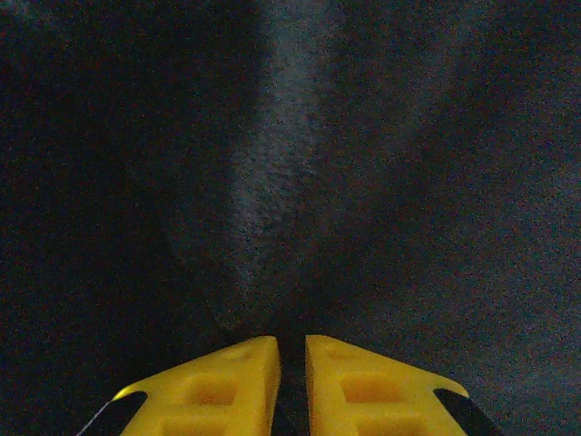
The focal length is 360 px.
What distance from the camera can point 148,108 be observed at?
90 mm

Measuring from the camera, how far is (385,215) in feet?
0.336

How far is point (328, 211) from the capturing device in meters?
0.101

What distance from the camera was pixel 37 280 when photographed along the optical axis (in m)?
0.079

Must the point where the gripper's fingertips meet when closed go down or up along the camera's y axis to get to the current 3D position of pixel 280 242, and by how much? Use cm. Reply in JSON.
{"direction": "up", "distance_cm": 2.8}

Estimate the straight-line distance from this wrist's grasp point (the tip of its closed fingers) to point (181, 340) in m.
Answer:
0.030

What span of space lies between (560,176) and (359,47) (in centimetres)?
6.8

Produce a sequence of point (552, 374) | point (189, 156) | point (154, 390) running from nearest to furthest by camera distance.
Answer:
point (154, 390) < point (189, 156) < point (552, 374)

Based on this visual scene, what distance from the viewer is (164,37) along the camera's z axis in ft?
0.278

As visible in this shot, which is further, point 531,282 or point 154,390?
point 531,282

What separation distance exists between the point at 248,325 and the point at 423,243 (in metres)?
0.058

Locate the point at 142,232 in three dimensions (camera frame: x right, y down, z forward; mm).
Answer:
(-39, 4, 97)

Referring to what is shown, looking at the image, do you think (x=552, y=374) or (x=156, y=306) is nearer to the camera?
(x=156, y=306)

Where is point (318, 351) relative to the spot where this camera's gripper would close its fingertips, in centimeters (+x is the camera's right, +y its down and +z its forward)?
(0.6, -0.6, -1.4)

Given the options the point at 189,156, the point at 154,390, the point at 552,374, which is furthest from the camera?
the point at 552,374

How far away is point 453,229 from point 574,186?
0.035 m

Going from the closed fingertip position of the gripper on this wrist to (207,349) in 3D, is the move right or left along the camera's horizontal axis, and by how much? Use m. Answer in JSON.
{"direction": "left", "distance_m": 0.023}

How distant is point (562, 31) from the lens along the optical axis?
87 mm

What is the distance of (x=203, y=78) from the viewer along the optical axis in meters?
0.089

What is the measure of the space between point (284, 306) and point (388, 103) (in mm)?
64

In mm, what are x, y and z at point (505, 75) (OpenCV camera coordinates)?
(58, -38, 92)

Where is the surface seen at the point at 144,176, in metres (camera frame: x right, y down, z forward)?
(-0.038, -0.012, 0.096)

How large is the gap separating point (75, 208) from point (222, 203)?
3.6 centimetres

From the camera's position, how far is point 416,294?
0.110 meters

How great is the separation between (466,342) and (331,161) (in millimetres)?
74

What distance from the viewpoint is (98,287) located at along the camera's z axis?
0.287ft
